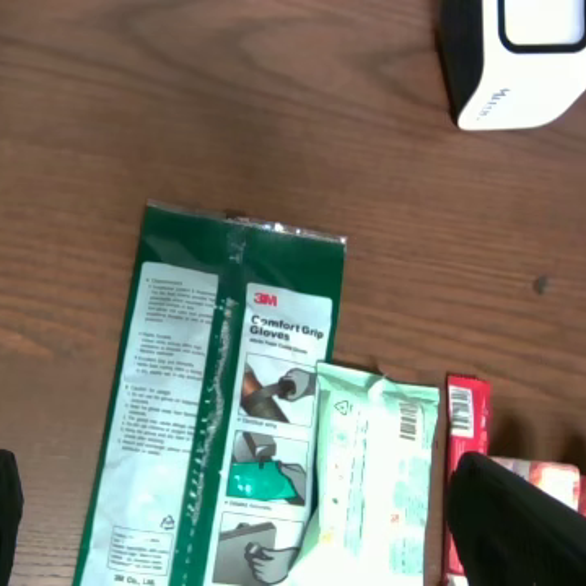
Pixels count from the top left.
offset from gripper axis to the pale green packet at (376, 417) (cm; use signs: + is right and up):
9.1, -14.1
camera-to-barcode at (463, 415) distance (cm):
34.8
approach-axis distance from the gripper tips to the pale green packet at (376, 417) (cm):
19.0
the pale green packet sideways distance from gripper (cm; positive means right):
9.1
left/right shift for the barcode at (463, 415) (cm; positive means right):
15.4
